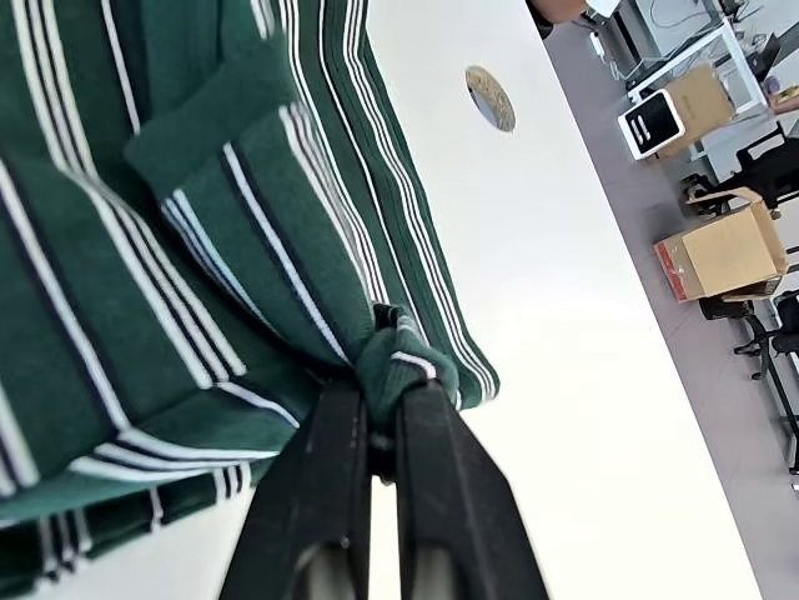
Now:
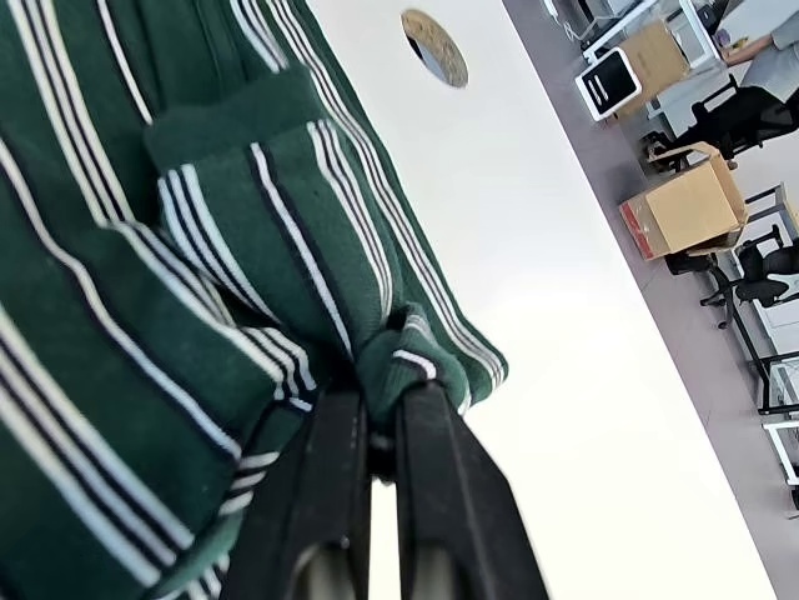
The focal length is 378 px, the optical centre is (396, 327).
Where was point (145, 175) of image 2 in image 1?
moved
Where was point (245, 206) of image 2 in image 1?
moved
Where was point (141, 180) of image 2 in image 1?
moved
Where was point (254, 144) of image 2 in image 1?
moved
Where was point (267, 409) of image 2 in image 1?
moved
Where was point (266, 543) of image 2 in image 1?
on the gripper
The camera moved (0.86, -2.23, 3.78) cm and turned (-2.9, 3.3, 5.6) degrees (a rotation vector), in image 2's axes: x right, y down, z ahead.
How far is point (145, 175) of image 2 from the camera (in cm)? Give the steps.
In image 1: it moved, so can't triangulate
Depth ≈ 11.7 cm
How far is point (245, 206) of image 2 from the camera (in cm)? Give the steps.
In image 1: it moved, so can't triangulate
Depth ≈ 10.3 cm
